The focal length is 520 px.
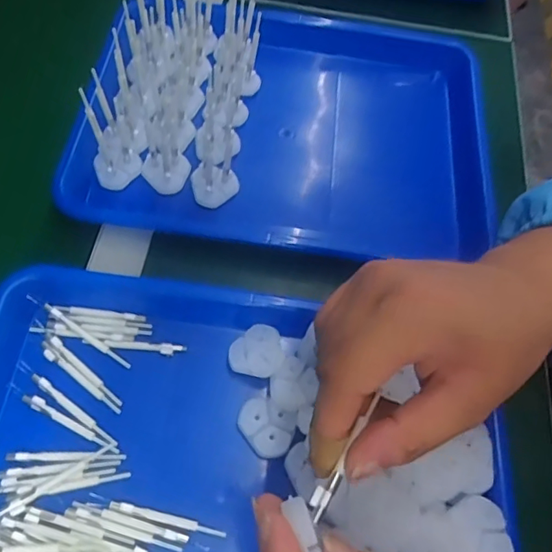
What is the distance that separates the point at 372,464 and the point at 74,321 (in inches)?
8.75

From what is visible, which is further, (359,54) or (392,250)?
(359,54)

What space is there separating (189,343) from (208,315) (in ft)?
0.076

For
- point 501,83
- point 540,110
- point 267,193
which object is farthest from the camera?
point 540,110

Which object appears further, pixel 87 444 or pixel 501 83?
pixel 501 83

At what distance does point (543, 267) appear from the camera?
27.5 centimetres

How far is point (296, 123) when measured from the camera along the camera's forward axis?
448mm

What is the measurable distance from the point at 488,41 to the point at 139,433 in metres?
0.499

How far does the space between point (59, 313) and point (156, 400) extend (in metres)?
0.088

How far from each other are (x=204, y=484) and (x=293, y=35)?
15.48 inches

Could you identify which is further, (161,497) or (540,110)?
(540,110)

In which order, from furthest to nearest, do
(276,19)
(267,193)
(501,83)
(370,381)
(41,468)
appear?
(501,83)
(276,19)
(267,193)
(41,468)
(370,381)

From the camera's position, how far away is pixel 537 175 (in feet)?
4.411

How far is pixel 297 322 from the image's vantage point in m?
0.356

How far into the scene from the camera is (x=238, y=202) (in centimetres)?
40.9

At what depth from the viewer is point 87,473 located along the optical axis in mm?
309

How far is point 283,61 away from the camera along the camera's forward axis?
48.3 centimetres

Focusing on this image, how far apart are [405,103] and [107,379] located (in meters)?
0.367

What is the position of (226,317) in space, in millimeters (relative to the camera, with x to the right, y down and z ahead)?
(-34, 28, 355)

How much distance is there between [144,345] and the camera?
348 millimetres

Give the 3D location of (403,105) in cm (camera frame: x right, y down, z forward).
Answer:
(12.1, -16.2, 49.4)

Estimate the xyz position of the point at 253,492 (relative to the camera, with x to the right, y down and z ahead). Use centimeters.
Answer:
(-1.4, 13.2, 32.1)

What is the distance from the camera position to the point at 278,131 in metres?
0.442
